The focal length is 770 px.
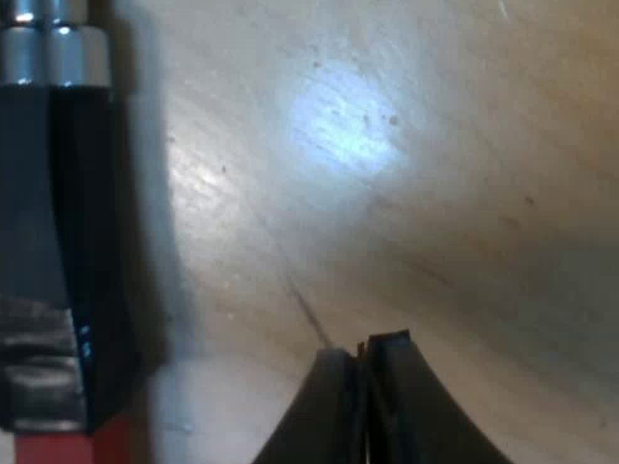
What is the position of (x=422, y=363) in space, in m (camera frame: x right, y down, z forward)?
(0.015, 0.018, 0.104)

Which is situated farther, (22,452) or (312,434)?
(22,452)

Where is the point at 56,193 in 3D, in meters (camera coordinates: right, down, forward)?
(-0.051, -0.008, 0.159)

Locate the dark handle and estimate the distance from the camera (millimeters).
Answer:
[53,236], 159 millimeters

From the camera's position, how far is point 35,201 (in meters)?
0.159

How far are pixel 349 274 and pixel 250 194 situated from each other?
0.093 feet

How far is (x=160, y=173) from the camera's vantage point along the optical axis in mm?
175

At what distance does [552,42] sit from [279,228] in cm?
7.0

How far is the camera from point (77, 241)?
16.2 centimetres

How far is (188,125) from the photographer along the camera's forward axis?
171 mm

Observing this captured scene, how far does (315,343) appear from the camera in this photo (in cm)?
17.6

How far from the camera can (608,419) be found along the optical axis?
166 mm

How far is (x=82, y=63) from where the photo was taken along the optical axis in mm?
158

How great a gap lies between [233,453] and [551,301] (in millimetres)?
83

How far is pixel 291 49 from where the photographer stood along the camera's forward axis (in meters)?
0.162

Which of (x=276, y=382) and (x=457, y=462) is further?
(x=276, y=382)

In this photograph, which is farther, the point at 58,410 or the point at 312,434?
the point at 58,410

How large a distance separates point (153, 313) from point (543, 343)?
89 millimetres
